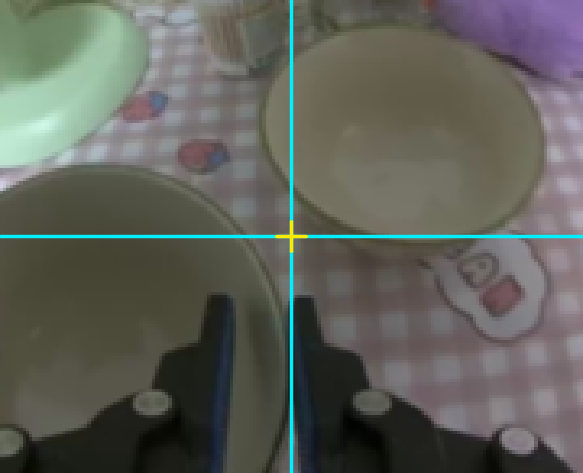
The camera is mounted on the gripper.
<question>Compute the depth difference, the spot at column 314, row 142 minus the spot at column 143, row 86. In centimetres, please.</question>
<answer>Around -9.4cm</answer>
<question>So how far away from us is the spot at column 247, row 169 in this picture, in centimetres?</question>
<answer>Around 27.0cm</answer>
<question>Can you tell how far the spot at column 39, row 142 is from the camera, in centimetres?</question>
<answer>Around 28.0cm</answer>
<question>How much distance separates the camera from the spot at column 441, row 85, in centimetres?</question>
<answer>Around 22.3cm</answer>
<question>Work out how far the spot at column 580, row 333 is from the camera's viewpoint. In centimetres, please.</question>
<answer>Around 21.0cm</answer>
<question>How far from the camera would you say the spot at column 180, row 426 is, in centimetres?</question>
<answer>Around 7.8cm</answer>
